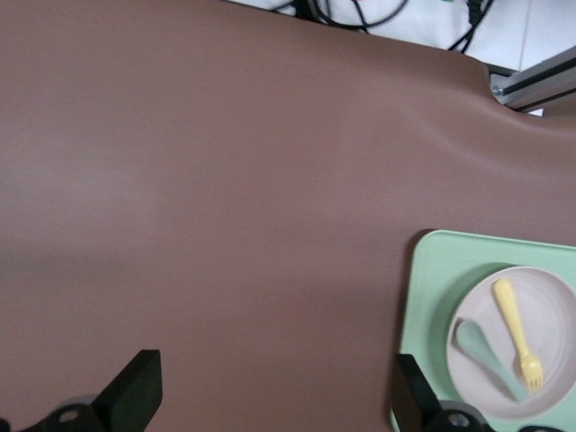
Which of the plate at (563, 314) and the surface at (84, 305) is at the greater distance from the camera?
the plate at (563, 314)
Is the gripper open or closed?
The gripper is open.
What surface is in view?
A smooth brown covering
Find the depth of the fork at (517, 333).
47.6 cm
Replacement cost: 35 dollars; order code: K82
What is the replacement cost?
The replacement cost is 35 dollars.
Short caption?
Gripper near a plate with utensils
how far is it the surface at (30, 343) to the plate at (563, 314)
62.7 cm
